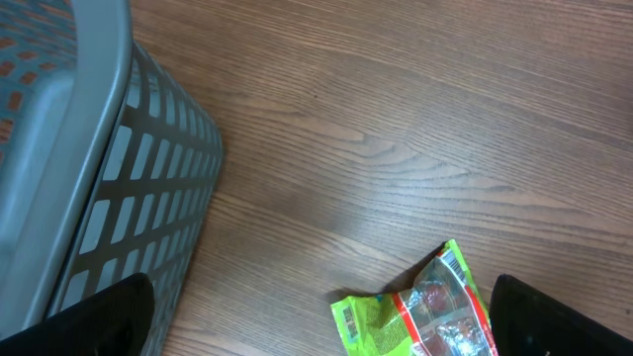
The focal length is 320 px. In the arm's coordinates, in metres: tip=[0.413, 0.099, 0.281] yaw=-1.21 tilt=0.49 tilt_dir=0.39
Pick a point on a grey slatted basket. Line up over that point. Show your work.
Grey slatted basket: at (129, 187)
Spot straight below the gripper: (321, 216)
Offset right in the picture ≈ -0.101 m
Offset up in the picture ≈ 0.032 m
Picture right, in the arm's axes = (cos(yaw), sin(yaw)) = (cos(-1.21), sin(-1.21)) = (0.353, -0.936)
Picture up, in the arm's axes = (-sin(yaw), cos(yaw)) = (0.936, 0.353)
Move = offset right · picture right + offset up · picture up = -0.101 · (0.353, -0.936) + 0.032 · (0.936, 0.353) = (-0.006, 0.106) m
New position = tip + move = (0.413, 0.099) + (-0.006, 0.106) = (0.407, 0.205) m
Distance to move = √((-0.006)² + 0.106²) = 0.106 m
Already lined up (within 0.02 m)? 0.106 ≥ 0.02, so no
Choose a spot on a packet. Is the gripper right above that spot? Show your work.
Packet: at (427, 320)
Spot straight below the gripper: (321, 216)
Offset right in the picture ≈ 0.113 m
Offset up in the picture ≈ -0.106 m
Picture right, in the arm's axes = (cos(yaw), sin(yaw)) = (cos(-1.21), sin(-1.21)) = (0.353, -0.936)
Picture up, in the arm's axes = (-sin(yaw), cos(yaw)) = (0.936, 0.353)
Move = offset right · picture right + offset up · picture up = 0.113 · (0.353, -0.936) + (-0.106) · (0.936, 0.353) = (-0.059, -0.143) m
New position = tip + move = (0.413, 0.099) + (-0.059, -0.143) = (0.354, -0.044) m
Distance to move = √((-0.059)² + (-0.143)²) = 0.155 m
Lined up (within 0.02 m)? 0.155 ≥ 0.02, so no
